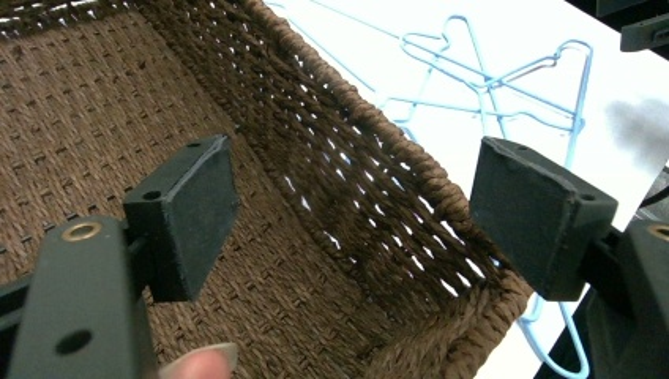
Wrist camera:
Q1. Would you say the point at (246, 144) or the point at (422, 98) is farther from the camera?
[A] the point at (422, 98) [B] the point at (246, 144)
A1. [A]

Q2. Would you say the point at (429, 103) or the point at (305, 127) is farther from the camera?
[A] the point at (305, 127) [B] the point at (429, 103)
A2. [B]

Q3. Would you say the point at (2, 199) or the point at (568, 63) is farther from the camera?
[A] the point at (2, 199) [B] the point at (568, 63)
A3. [B]

